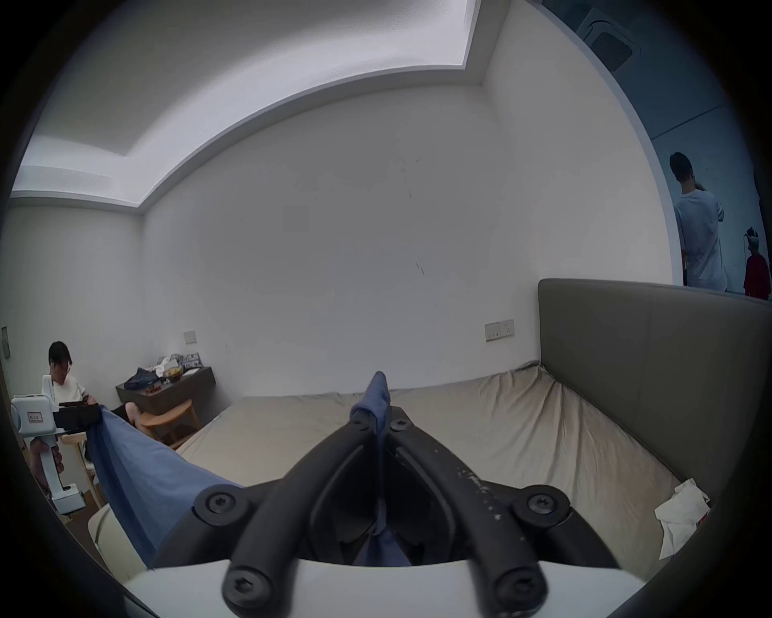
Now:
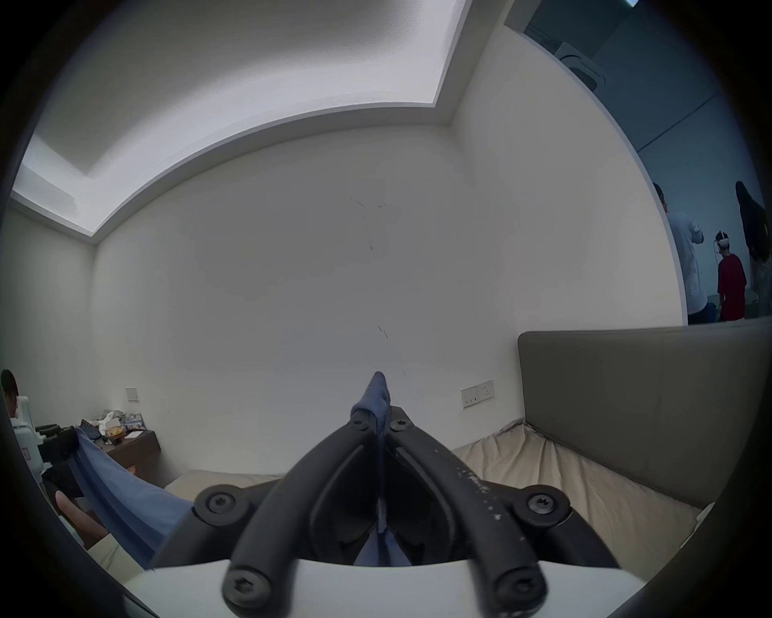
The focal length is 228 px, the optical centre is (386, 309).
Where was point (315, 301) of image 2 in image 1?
[362, 243]
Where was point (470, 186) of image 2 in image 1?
[500, 144]
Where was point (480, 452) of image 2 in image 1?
[497, 382]
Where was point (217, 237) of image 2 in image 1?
[270, 192]
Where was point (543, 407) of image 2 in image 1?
[555, 349]
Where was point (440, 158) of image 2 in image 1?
[471, 117]
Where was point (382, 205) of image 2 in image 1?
[419, 160]
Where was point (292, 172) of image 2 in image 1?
[335, 132]
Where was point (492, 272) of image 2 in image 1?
[517, 223]
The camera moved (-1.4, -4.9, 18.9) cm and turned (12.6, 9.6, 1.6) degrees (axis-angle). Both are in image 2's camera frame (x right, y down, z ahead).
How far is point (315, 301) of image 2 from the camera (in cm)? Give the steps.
Match in image 1: (362, 243)
Lens distortion: small
Corrected for the turn = (362, 243) rotated by (-12.6, -9.6, -1.6) degrees = (323, 295)
Disparity in x = 323 − 315 = 8 px, too small to triangulate
Depth by eye ≈ 98.7 cm
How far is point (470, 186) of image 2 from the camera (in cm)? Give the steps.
Match in image 1: (500, 144)
Lens distortion: too large to triangulate
Depth by eye ≈ 109.7 cm
